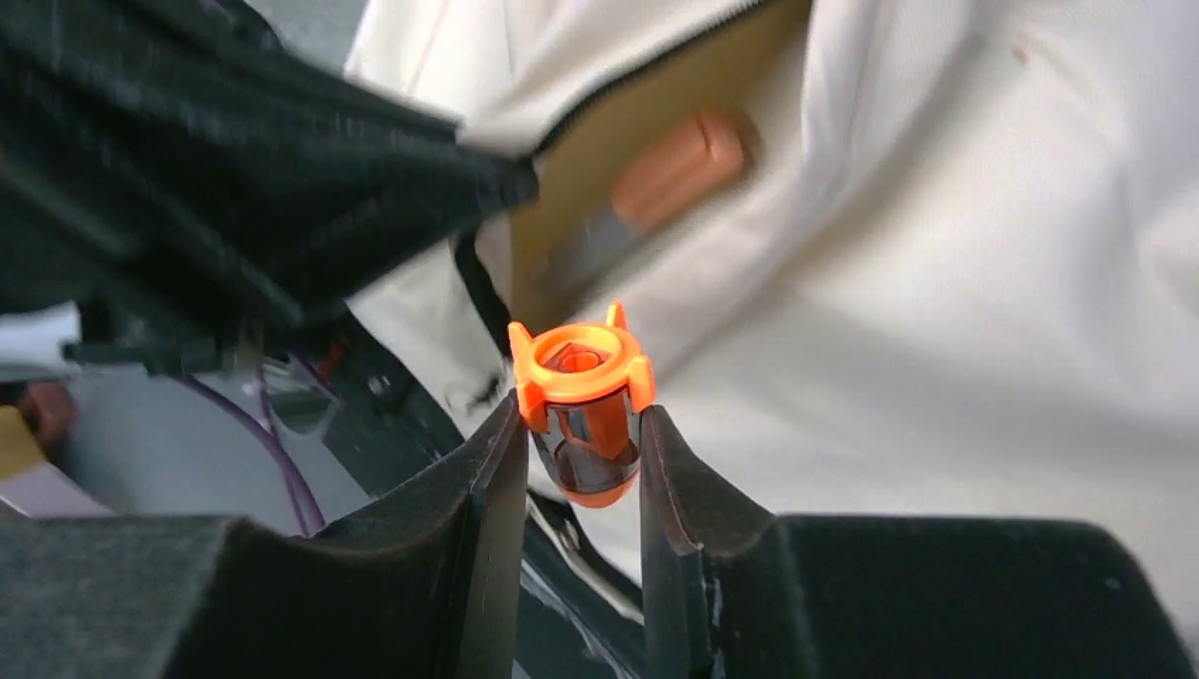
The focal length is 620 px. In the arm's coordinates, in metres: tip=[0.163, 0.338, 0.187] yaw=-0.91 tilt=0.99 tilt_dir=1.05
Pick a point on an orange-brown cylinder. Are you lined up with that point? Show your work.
Orange-brown cylinder: at (679, 167)
Where the gripper would land if lowered straight down: (701, 392)
Offset right in the image ≈ 0.002 m
Offset up in the image ≈ 0.072 m
Image right, in the arm's axes = (cos(yaw), sin(yaw)) = (cos(-0.91), sin(-0.91)) = (0.614, -0.790)
Image up, in the arm's axes = (-sin(yaw), cos(yaw)) = (0.790, 0.614)
Move = offset right × image right + offset up × image up = 0.002 × (0.614, -0.790) + 0.072 × (0.790, 0.614) = (0.058, 0.043) m
New position = tip + move = (0.163, 0.338) + (0.058, 0.043) = (0.221, 0.381) m
Distance to move = √(0.058² + 0.043²) = 0.072 m
Lined up (within 0.02 m)? 0.072 ≥ 0.02, so no
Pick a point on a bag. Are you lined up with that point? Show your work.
Bag: at (990, 283)
Where the gripper would land if lowered straight down: (701, 392)
Offset right in the image ≈ 0.086 m
Offset up in the image ≈ 0.032 m
Image right, in the arm's axes = (cos(yaw), sin(yaw)) = (cos(-0.91), sin(-0.91)) = (0.614, -0.790)
Image up, in the arm's axes = (-sin(yaw), cos(yaw)) = (0.790, 0.614)
Move = offset right × image right + offset up × image up = 0.086 × (0.614, -0.790) + 0.032 × (0.790, 0.614) = (0.078, -0.048) m
New position = tip + move = (0.163, 0.338) + (0.078, -0.048) = (0.241, 0.290) m
Distance to move = √(0.078² + (-0.048)²) = 0.092 m
Lined up (within 0.02 m)? 0.092 ≥ 0.02, so no
